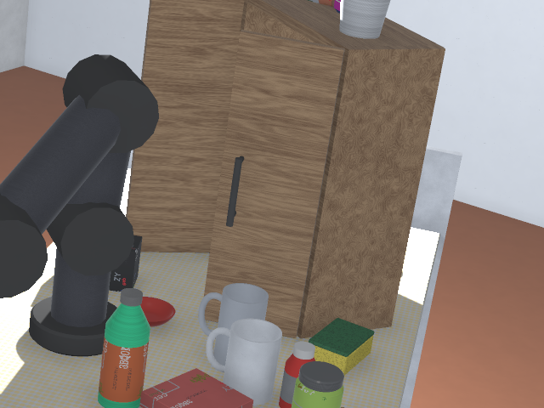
How far away from the viewer does the bottle seen at (124, 354) sit in m? Answer in JSON.
=> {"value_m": 1.85}
distance from camera to the sponge seen at (342, 344) in m? Answer in JSON.
=> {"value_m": 2.08}
what is distance between the sponge seen at (342, 344) and the mug seen at (249, 357)
Answer in m. Answer in JSON.
=> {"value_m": 0.21}
Please estimate how far point (342, 306) lies from the bottle seen at (124, 354). Answer in m. Answer in JSON.
=> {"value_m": 0.46}
Which is closer to the camera if you compare point (138, 255) and the mug seen at (249, 357)? Answer in JSON.
=> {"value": "mug seen at (249, 357)"}
What's the camera depth reading for the jar seen at (319, 386) in m? Answer in JSON.
=> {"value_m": 1.76}
